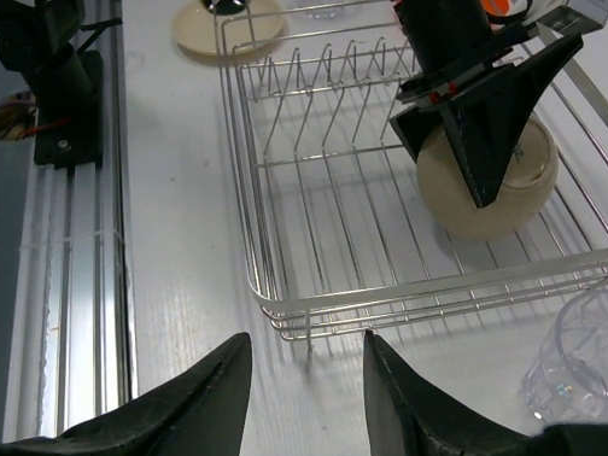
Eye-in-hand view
### Which direction, right or left, would you tug the beige bowl @ (533,169) to get it farther from the middle of the image?
right

### If arms enter from the left and right edges of the photo and the nearer arm always does the grasp, should the right arm take the beige bowl @ (533,169)?
yes

